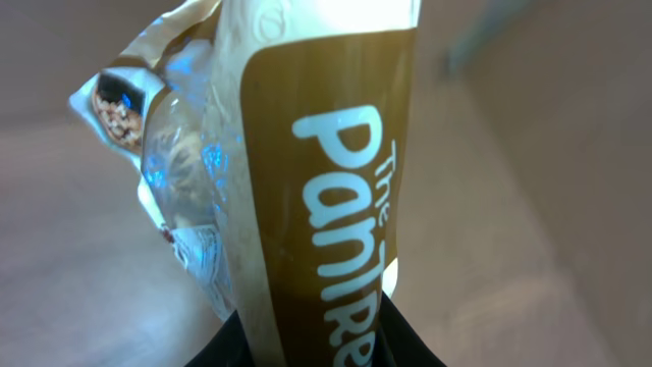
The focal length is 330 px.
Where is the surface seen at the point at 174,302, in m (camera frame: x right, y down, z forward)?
(-0.154, 0.125, 0.341)

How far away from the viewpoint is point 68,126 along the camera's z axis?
37.1cm

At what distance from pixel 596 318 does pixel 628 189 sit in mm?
210

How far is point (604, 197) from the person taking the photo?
47.3 centimetres

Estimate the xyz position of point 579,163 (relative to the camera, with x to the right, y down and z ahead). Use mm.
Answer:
(385, -27, 492)

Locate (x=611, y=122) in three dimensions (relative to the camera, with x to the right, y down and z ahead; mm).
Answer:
(397, -81, 450)

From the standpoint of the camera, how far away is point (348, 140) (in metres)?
0.05

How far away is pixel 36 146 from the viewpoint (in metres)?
0.35

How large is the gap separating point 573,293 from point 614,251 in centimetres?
8.6

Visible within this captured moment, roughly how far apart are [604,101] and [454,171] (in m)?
0.22

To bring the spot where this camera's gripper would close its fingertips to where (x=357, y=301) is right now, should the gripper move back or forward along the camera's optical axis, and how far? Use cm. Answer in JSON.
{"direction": "back", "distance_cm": 3.3}

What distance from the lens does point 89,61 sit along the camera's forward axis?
0.41m

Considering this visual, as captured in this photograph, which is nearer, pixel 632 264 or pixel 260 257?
pixel 260 257

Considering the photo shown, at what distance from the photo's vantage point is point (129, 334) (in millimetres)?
320

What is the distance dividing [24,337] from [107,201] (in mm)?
138

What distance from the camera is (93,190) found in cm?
35.5

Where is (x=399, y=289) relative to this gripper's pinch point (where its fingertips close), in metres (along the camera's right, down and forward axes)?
(0.099, 0.103, 0.329)

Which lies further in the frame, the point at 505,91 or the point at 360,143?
the point at 505,91

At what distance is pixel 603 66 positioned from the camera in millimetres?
446

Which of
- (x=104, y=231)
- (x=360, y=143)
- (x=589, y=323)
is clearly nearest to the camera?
(x=360, y=143)

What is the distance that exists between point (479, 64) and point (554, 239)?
328 mm

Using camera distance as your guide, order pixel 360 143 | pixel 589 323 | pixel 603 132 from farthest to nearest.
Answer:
pixel 589 323, pixel 603 132, pixel 360 143

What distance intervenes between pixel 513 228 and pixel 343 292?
54.7 cm

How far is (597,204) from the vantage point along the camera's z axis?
48.2 cm

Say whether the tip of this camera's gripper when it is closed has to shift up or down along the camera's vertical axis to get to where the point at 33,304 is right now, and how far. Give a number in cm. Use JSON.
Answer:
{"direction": "down", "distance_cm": 7.9}

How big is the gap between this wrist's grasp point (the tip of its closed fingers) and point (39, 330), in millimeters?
346

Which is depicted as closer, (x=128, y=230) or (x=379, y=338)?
(x=379, y=338)
